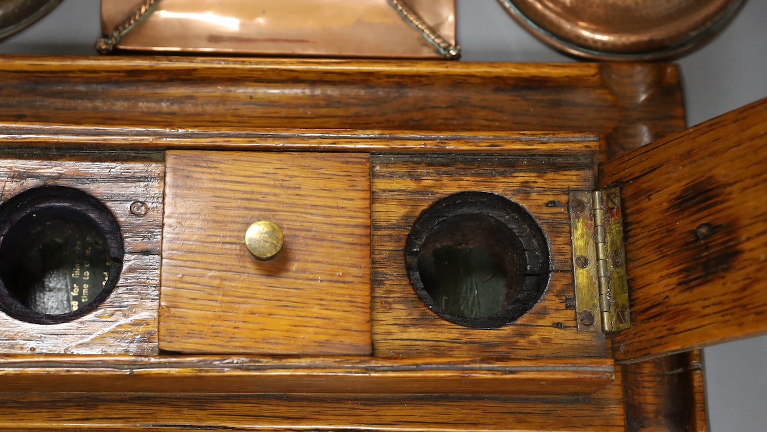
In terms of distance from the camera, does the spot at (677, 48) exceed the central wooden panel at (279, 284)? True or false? true
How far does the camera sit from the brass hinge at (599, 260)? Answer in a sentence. The brass hinge at (599, 260) is at a depth of 0.413 metres.
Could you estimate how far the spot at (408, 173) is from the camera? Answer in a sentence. From the lens, the spot at (408, 173) is about 0.420 metres away.
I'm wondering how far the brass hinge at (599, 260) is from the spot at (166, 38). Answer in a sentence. The estimated distance from the brass hinge at (599, 260) to the spot at (166, 38) is 0.190 metres.
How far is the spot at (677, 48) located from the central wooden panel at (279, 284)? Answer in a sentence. The estimated distance from the central wooden panel at (279, 284) to the spot at (677, 48) is 0.204 metres.
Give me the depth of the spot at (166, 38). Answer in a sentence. From the viewpoint of this photo, the spot at (166, 38) is 0.459 metres away.
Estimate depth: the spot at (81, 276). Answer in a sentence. From where the picture was taken, the spot at (81, 276) is about 0.470 metres away.
